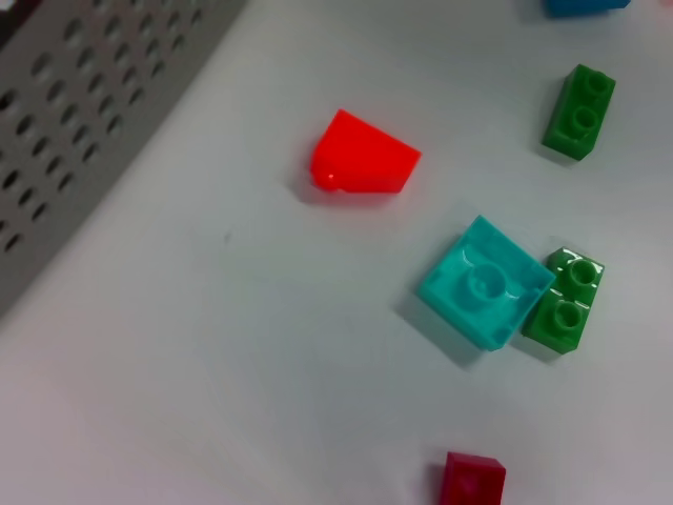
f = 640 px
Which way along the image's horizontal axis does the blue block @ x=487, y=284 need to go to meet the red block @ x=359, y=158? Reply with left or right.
left

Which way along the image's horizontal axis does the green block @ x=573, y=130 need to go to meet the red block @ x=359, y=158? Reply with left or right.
left

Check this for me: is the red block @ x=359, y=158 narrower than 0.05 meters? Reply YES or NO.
YES.

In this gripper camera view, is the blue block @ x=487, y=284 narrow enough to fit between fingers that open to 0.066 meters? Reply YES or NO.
YES.

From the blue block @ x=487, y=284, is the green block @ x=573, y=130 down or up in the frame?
up

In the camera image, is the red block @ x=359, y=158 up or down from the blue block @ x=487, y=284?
up

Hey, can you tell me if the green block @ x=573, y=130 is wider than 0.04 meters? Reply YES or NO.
NO.

